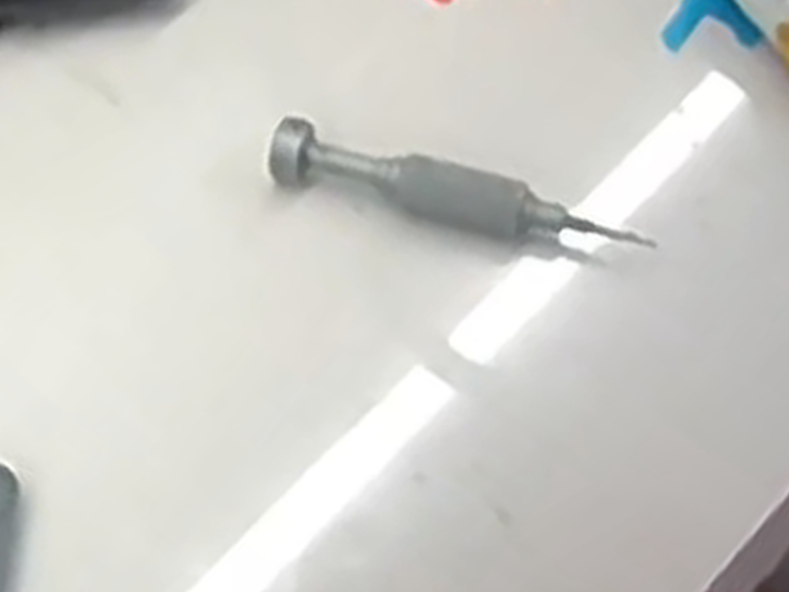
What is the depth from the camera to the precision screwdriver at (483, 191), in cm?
46.4
